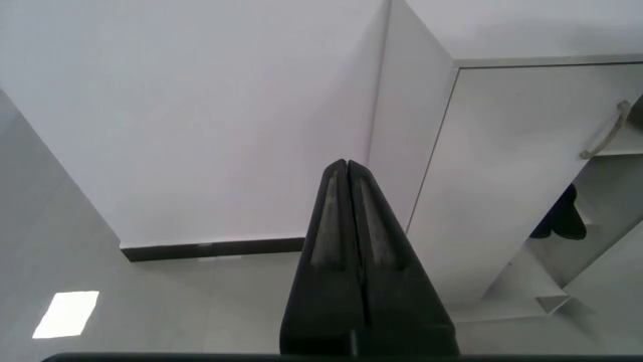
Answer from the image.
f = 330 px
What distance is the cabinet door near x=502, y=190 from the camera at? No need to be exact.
Approx. 19 in
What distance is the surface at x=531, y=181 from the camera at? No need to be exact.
Approx. 19 in
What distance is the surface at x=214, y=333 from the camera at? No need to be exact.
Approx. 34 in
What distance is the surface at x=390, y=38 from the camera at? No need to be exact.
Approx. 22 in
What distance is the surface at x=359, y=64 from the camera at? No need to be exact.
Approx. 24 in
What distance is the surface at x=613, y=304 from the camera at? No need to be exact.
Approx. 29 in
